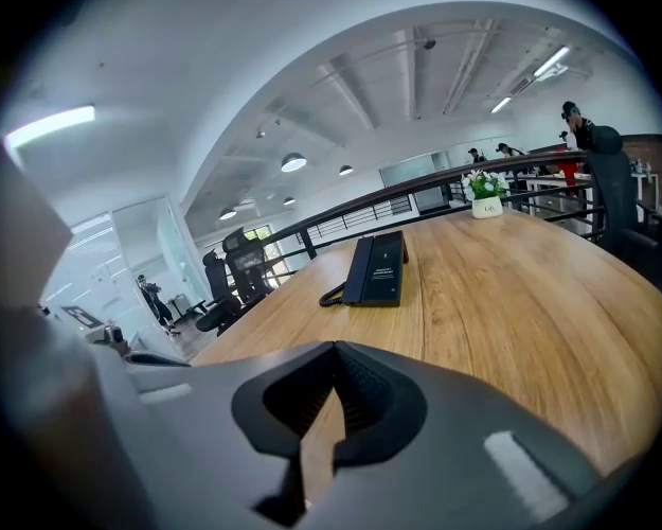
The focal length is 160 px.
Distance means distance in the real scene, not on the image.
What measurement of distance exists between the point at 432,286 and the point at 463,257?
153 mm

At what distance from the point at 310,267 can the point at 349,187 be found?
6.427 m

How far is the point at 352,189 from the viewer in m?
6.268

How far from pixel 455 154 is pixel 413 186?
17.766 feet

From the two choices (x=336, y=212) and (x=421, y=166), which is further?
(x=421, y=166)

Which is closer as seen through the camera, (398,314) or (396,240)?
(398,314)

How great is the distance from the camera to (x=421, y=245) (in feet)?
1.746

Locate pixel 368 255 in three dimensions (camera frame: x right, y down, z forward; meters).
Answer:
(0.091, -0.022, 0.385)

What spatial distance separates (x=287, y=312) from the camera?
0.462 metres

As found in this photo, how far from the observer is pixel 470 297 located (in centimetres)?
22.9

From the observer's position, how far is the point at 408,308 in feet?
0.922

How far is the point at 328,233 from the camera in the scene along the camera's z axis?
6994mm

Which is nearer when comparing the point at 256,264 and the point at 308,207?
the point at 256,264

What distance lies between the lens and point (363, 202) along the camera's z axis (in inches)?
39.91

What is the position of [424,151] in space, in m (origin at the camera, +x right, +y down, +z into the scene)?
(3.150, -3.881, 4.287)

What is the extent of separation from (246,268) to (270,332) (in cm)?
128.5

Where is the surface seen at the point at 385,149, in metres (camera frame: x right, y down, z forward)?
(1.928, -4.144, 4.864)

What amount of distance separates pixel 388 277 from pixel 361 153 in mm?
6585

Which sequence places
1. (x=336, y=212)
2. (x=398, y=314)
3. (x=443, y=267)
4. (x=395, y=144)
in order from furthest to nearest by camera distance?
(x=395, y=144)
(x=336, y=212)
(x=443, y=267)
(x=398, y=314)

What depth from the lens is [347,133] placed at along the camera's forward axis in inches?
180.06

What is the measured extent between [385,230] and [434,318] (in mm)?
794

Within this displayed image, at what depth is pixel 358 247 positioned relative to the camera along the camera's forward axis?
1.377 feet

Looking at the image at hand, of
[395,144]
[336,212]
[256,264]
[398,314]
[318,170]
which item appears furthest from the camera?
[318,170]
